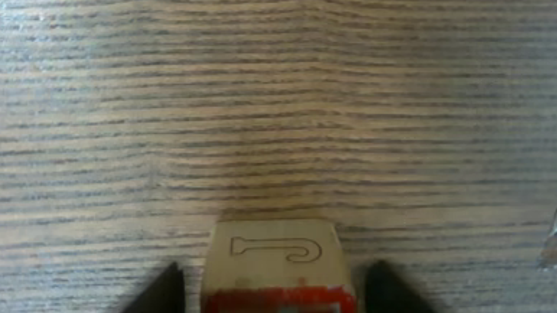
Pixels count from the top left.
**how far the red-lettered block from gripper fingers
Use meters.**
Approximately 0.009 m.

